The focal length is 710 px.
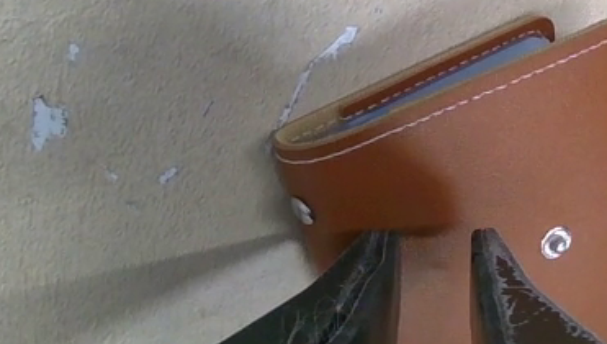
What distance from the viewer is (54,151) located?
0.422 feet

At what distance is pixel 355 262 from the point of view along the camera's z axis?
120mm

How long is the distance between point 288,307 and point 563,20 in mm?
109

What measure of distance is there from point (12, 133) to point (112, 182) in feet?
0.059

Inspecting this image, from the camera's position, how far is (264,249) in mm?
155

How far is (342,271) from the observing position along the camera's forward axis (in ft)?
0.382

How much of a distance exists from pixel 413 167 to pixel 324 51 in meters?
0.029

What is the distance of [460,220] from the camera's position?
15.2cm

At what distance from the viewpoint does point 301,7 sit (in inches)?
5.36

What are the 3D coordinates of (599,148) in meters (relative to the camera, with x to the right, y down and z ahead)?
(0.069, -0.005, 0.155)

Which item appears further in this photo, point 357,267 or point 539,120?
point 539,120

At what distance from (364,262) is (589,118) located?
6.7 cm

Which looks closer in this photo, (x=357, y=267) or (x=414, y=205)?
(x=357, y=267)

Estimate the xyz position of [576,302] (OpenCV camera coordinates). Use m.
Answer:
(0.072, 0.035, 0.178)

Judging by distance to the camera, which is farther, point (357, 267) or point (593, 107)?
point (593, 107)

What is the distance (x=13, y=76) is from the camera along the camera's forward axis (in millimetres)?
121

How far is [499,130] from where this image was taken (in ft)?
0.472

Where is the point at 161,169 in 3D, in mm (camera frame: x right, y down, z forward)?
(-25, -1, 138)

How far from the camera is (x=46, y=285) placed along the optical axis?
138 mm

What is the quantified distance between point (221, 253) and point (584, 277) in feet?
0.301

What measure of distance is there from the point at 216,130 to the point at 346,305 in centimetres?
5.2
